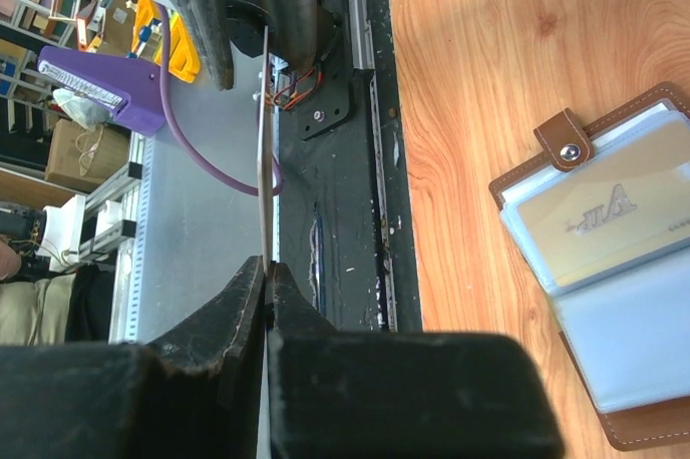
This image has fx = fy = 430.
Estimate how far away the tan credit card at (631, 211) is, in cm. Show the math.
Physical size: about 5.4 cm
Opposite edges: (601, 158), (654, 250)
Size in the image = sqrt((654 - 601)^2 + (250 - 158)^2) = 106 px
Depth = focal length * physical size / size in the image = 430 * 5.4 / 106 = 21.9 cm
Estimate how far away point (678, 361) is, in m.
0.181
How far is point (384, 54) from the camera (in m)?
0.390
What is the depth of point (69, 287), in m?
0.987
